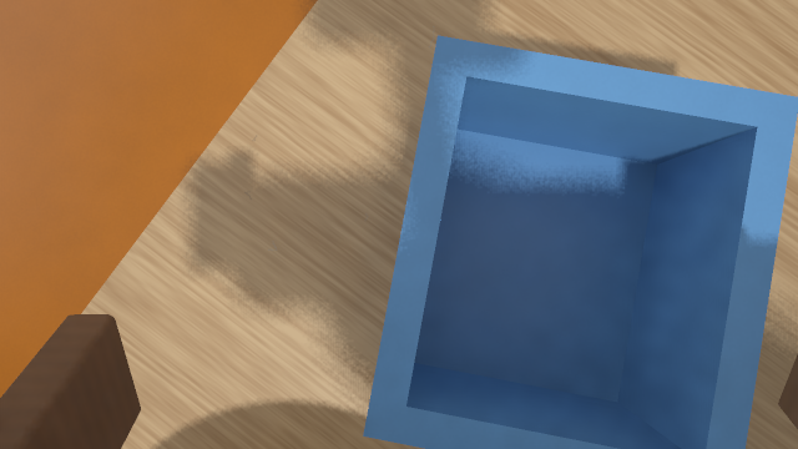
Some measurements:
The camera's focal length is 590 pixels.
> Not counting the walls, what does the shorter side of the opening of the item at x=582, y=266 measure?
6.3 cm
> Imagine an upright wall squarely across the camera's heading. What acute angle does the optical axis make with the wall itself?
3°
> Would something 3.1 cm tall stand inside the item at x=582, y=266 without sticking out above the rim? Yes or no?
Yes
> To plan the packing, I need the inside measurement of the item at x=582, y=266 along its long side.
7.2 cm
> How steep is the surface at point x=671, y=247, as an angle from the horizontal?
90°
